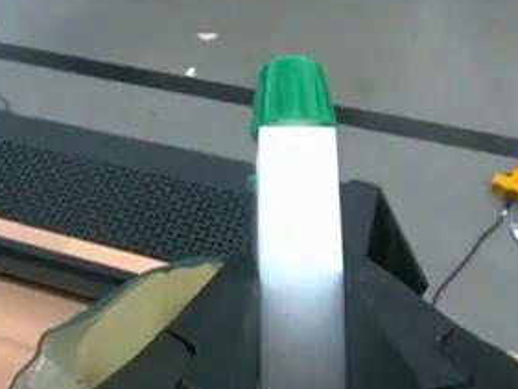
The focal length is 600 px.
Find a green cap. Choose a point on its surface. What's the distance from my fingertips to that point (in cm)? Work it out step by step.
Where the fingertips would meet: at (295, 279), depth ≈ 10.9 cm
Green cap: at (292, 98), depth ≈ 10.7 cm
Forward = object depth − fingertip depth = 10.7 − 10.9 = -0.2 cm
Right of the fingertips ≈ -0.1 cm
Down from the fingertips ≈ -3.3 cm
Total distance = √(forward² + right² + down²) = √((-0.2)² + (-0.1)² + (-3.3)²) = 3.3 cm
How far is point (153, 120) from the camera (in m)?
1.692
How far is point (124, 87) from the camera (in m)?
1.783
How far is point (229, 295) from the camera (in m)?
0.084
